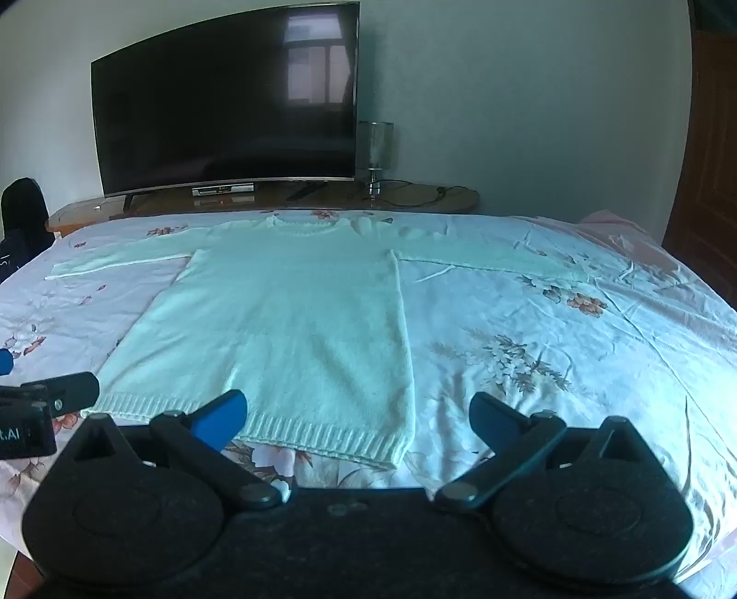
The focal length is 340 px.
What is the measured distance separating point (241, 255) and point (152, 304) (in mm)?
197

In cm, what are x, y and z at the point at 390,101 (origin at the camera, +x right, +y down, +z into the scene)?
(12.6, -86.5, 121.8)

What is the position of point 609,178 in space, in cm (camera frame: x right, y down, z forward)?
(119.9, -65.1, 124.6)

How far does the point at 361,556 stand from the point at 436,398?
30.9 cm

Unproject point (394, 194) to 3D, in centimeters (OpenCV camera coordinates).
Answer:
(13.0, -44.8, 124.6)

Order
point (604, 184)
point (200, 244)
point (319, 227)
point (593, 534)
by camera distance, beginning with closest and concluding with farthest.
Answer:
1. point (593, 534)
2. point (200, 244)
3. point (319, 227)
4. point (604, 184)

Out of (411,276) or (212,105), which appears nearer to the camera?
(411,276)

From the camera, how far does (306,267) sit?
1.814 ft

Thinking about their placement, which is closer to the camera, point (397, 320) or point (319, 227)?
point (397, 320)

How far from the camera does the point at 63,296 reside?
0.465 m

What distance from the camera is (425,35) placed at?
1041 mm

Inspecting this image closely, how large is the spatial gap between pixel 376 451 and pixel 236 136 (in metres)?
1.230

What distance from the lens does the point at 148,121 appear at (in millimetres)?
1050

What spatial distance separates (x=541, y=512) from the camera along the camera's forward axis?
0.047 meters

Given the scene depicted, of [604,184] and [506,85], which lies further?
[604,184]

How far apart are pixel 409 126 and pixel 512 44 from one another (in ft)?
2.022

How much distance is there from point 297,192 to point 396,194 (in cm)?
36.8

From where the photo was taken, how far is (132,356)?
13.94 inches

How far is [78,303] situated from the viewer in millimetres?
451

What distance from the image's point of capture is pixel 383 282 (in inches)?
20.32

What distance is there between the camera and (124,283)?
1.672 ft

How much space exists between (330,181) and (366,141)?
0.218 metres

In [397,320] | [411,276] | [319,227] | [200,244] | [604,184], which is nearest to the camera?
[397,320]
